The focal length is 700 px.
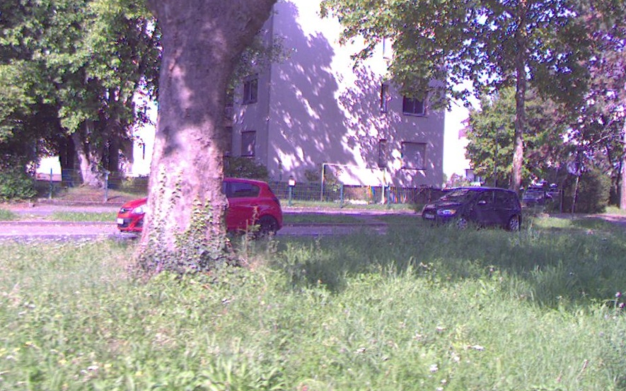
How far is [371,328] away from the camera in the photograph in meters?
5.07

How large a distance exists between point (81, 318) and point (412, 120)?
111 ft

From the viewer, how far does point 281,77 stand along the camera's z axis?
33.8 metres

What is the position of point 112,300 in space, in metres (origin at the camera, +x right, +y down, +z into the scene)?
(-1.68, 0.84, 5.76)

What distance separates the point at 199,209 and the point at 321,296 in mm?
1358

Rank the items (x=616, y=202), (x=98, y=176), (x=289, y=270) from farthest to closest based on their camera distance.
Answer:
(x=616, y=202) → (x=98, y=176) → (x=289, y=270)

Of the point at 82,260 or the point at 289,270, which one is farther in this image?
the point at 82,260

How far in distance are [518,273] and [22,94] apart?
21.1m

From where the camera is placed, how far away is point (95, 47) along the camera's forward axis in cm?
2271

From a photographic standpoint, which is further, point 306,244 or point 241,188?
point 241,188

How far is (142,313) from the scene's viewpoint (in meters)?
5.39

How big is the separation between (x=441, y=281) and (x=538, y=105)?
4411cm

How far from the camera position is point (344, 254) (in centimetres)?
854

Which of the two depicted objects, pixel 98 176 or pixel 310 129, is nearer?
pixel 98 176

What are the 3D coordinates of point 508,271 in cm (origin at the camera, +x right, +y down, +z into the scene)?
(214, 80, 770)

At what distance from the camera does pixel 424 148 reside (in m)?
38.6

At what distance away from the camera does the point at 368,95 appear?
36531mm

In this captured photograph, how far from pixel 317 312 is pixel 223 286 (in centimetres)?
98

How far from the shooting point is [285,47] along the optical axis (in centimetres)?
2746

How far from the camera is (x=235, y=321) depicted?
203 inches

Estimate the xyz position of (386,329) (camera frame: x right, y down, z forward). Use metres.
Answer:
(0.53, 0.94, 5.10)

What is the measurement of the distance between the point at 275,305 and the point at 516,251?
5253 mm

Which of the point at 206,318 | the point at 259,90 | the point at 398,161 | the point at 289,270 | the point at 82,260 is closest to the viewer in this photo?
the point at 206,318
